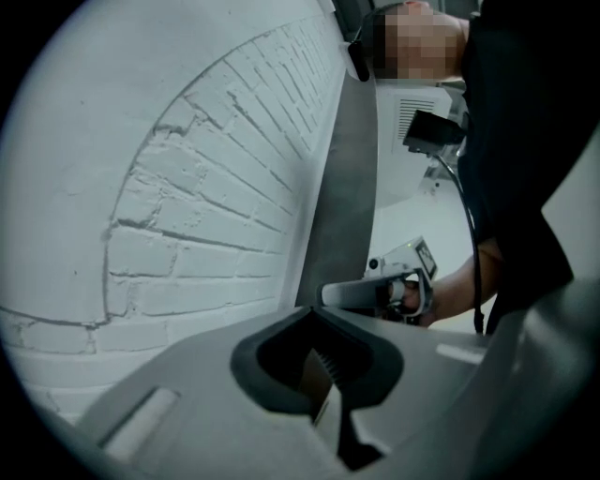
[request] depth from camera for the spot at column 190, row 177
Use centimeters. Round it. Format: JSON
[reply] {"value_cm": 17}
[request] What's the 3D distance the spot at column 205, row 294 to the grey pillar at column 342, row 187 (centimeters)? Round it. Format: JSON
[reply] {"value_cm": 52}
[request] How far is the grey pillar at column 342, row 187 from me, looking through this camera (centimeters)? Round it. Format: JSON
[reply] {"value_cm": 50}
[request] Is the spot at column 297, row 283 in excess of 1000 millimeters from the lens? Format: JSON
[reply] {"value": false}
